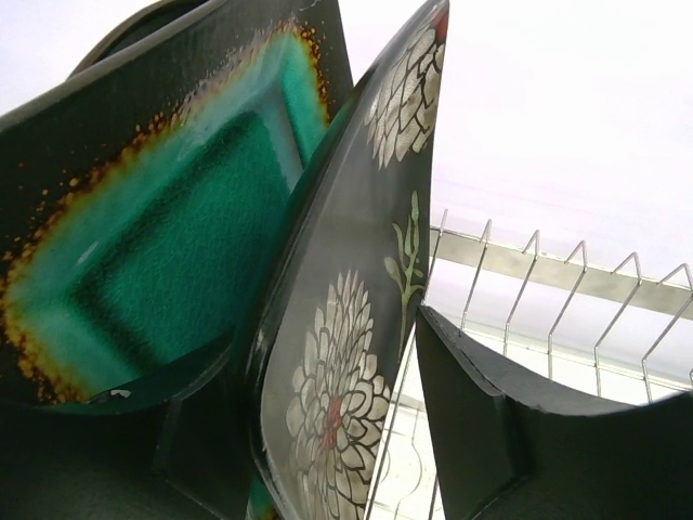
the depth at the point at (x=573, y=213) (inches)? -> Around 19 inches
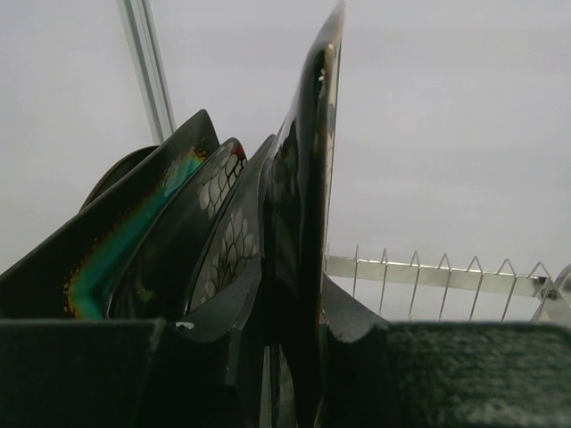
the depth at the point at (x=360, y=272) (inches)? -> Around 15 inches
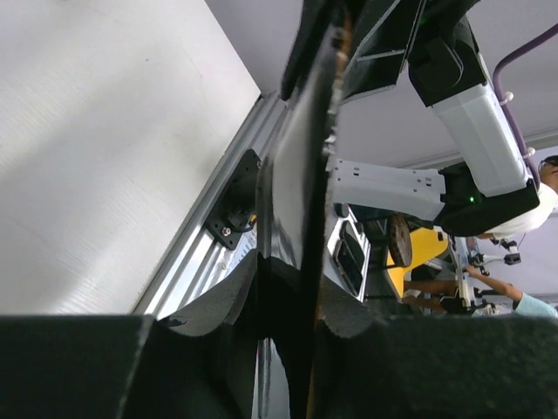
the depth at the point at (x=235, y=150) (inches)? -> Around 24 inches
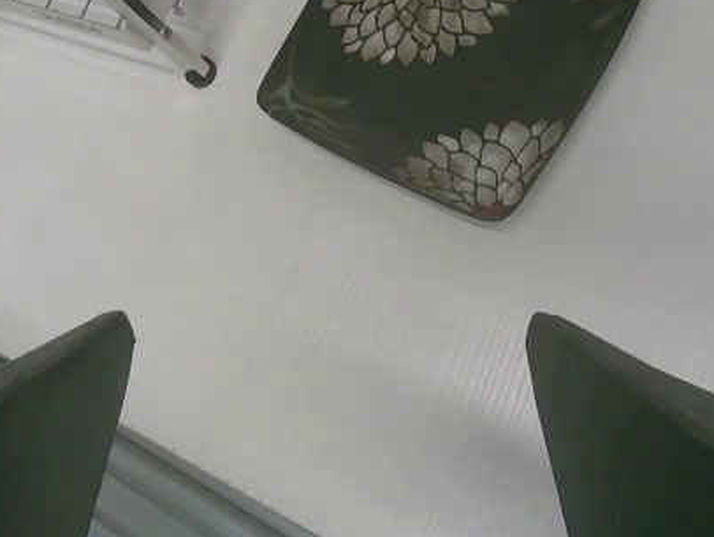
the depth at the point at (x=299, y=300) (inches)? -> Around 17 inches
